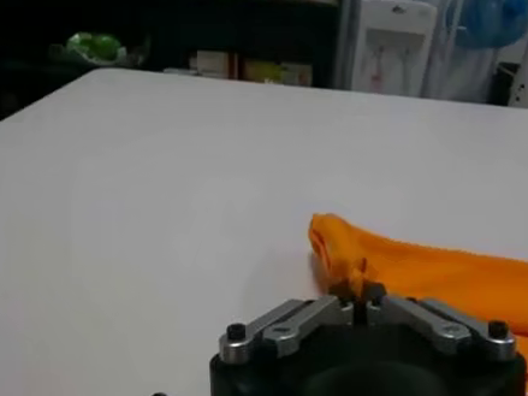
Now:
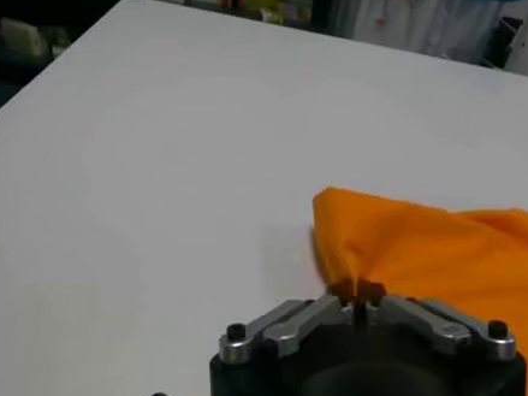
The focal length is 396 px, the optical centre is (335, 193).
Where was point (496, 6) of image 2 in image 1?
[491, 54]
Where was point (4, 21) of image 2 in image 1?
hidden
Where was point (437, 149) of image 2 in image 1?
[368, 175]
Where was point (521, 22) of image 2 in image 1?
[518, 66]
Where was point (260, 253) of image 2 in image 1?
[131, 276]
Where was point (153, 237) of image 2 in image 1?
[24, 265]
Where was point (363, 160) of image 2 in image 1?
[282, 188]
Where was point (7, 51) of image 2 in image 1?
hidden
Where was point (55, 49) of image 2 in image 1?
hidden
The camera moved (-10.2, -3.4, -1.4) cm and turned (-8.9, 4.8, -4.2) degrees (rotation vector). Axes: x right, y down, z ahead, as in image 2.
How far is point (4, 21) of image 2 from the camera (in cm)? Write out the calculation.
Same point in image 1: hidden, so can't triangulate
Depth ≈ 155.6 cm
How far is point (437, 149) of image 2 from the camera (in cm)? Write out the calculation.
Same point in image 1: (368, 175)
Lens distortion: small
With the camera's turn undone = (368, 175) rotated by (8.9, -4.8, 4.2) degrees = (339, 114)
Shift in x = 339 - 437 = -98 px
Pixels from centre = 339 - 335 = 4 px
Depth = (focal length × move right - pixels from centre × move ahead) / shift = (396 × (-10.2) - 4 × (-1.4)) / (-98) = (-4039.2 - (-5.6)) / (-98) = -4033.6 / (-98) = 41.2 cm
